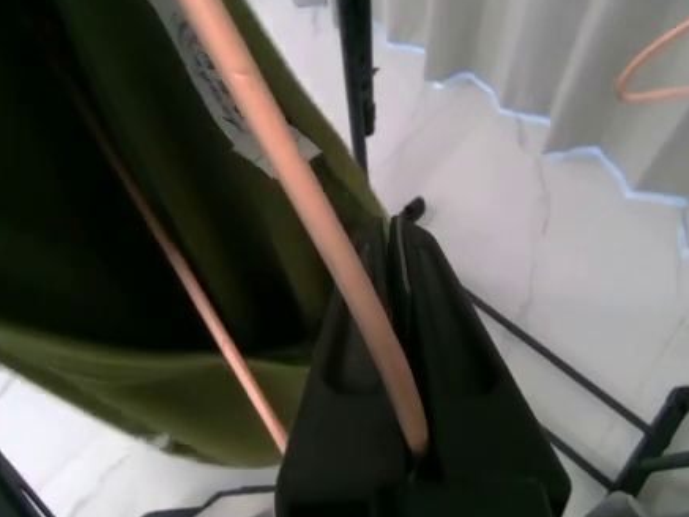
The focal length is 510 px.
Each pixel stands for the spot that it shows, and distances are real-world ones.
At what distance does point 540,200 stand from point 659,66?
39.2 centimetres

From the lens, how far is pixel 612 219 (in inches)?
49.41

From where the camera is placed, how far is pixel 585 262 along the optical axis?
3.974ft

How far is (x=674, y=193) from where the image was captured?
123.8 cm

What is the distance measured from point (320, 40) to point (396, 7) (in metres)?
0.28

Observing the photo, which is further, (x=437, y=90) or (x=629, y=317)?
(x=437, y=90)

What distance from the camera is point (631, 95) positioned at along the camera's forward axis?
113.9 cm

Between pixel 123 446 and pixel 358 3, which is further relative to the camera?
pixel 123 446

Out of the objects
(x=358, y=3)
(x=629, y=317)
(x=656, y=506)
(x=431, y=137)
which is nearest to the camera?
(x=358, y=3)

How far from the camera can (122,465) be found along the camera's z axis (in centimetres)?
110.3

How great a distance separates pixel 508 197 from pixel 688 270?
17.59 inches

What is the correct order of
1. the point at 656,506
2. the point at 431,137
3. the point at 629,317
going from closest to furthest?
the point at 656,506 < the point at 629,317 < the point at 431,137

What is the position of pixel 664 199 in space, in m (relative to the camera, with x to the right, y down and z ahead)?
(0.805, -0.149, 1.258)

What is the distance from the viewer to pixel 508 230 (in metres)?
1.27

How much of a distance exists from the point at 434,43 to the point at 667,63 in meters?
0.59

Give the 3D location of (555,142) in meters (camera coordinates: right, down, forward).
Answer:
(0.556, -0.305, 1.323)

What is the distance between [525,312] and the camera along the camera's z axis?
1173mm

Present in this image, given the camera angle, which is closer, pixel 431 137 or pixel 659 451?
pixel 659 451

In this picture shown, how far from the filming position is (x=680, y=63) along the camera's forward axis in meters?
1.01

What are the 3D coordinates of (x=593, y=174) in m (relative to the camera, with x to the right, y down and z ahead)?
(0.653, -0.221, 1.317)

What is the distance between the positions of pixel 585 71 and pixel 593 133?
200 millimetres

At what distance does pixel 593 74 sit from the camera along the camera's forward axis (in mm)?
1138

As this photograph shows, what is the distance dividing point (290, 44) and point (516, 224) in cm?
92.2
